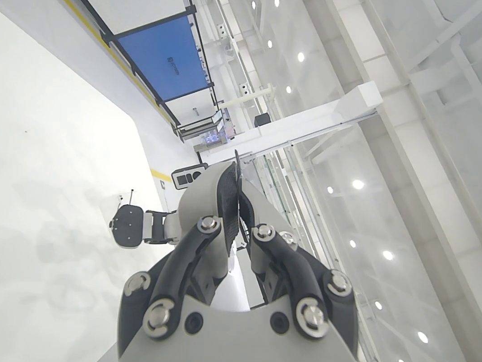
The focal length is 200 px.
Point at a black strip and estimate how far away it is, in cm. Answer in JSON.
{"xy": [191, 10], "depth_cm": 198.0}
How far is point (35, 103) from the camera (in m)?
0.345
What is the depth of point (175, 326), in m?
0.061
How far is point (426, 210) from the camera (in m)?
2.525
